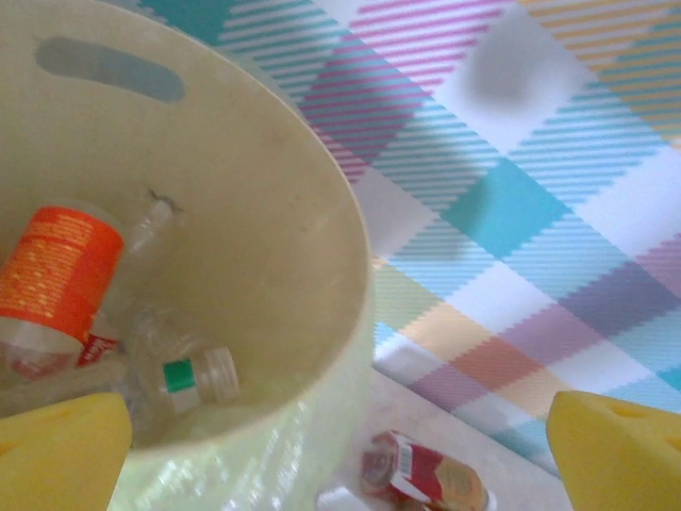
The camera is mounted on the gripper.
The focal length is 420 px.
**Question:** Would a person carrying the bin near column 266, row 213 over to the orange-labelled bottle near column 59, row 272 have to move it toward the right or the left side of the photo?
**Answer:** Left.

**Question:** Is 2.9 inches forward too short, in the sense that the gripper's fingertips would stop short of the orange-labelled bottle near column 59, row 272? (yes/no)
**Answer:** Yes.

